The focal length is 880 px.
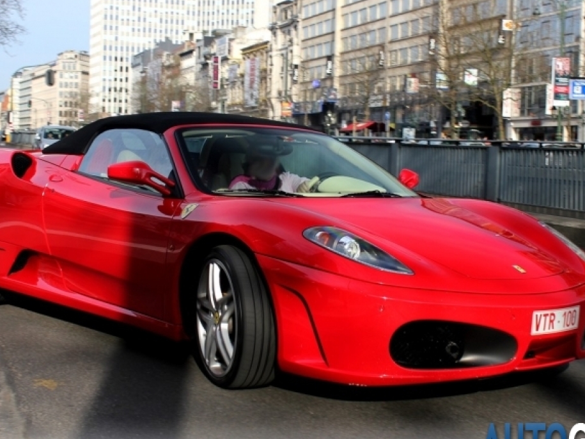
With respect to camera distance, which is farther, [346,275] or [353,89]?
[353,89]

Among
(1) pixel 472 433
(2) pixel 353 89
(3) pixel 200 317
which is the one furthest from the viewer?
(2) pixel 353 89

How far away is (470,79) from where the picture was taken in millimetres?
45439

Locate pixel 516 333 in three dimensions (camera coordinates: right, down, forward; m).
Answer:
(0.90, 0.46, 3.56)

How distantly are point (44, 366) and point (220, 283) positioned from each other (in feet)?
3.60

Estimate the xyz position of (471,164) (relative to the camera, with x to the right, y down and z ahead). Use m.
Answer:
(2.78, -0.86, 13.66)

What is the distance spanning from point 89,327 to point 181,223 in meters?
1.40

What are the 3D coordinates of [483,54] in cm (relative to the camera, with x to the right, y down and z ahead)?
(976, -846, 4495)

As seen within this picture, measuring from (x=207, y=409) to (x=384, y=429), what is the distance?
0.76m

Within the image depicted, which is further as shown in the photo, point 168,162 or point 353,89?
point 353,89

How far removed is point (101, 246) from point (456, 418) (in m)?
2.12

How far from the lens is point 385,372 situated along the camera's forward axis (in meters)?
3.51

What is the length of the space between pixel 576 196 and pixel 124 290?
26.2 feet

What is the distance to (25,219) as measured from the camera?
17.6 ft

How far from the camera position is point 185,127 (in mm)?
4878

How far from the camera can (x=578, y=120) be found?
55.2 metres

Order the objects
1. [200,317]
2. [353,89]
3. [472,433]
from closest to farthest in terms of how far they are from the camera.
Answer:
[472,433] → [200,317] → [353,89]

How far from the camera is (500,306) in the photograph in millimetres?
3556

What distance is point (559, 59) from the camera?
39.5 metres

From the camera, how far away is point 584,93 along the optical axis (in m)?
37.0

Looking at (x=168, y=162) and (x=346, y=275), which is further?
(x=168, y=162)

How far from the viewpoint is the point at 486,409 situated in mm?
3804

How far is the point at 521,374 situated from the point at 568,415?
1.47ft
